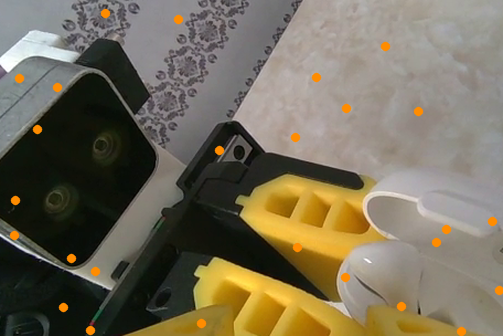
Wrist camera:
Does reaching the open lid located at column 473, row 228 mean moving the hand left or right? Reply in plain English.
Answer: right
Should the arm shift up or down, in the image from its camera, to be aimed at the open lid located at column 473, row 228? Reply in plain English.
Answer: Up, toward the open lid located at column 473, row 228.
